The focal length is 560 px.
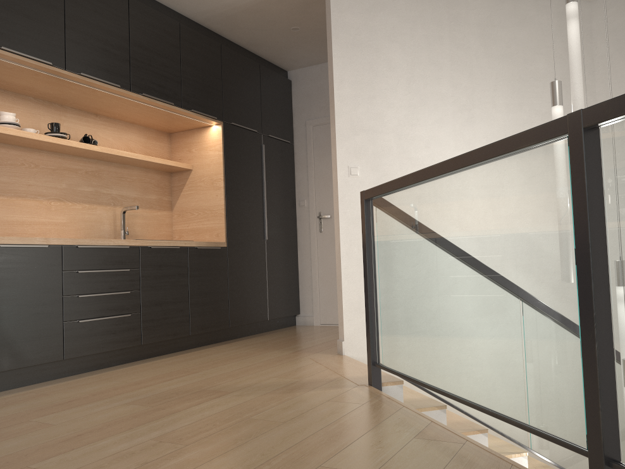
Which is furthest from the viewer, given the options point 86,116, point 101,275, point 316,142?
point 316,142

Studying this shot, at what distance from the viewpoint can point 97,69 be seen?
3731 millimetres

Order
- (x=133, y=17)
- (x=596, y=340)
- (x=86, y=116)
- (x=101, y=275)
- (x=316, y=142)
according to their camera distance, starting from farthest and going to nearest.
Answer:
(x=316, y=142) → (x=86, y=116) → (x=133, y=17) → (x=101, y=275) → (x=596, y=340)

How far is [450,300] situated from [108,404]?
66.9 inches

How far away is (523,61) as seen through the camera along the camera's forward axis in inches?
173

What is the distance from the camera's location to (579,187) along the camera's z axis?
144 cm

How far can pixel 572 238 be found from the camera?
1.50 metres

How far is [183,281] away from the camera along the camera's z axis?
4.33 meters

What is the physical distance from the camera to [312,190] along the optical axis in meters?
5.81

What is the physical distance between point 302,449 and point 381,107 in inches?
107

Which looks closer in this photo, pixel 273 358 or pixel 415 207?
pixel 415 207

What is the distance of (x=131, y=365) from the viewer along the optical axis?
377 centimetres

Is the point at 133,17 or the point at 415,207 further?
the point at 133,17

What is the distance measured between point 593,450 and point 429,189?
1141mm

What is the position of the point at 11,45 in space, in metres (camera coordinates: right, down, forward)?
(-1.71, -1.07, 3.21)

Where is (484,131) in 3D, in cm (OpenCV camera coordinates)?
(130, -78, 425)

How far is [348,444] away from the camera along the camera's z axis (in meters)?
1.95

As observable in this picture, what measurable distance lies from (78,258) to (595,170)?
304 centimetres

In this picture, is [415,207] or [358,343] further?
[358,343]

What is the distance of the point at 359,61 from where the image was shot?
4.00m

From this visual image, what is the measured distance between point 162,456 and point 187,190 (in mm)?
3391

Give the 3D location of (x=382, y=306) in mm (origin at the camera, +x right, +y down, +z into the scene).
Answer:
(344, 354, 2755)

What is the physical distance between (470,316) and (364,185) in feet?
6.78
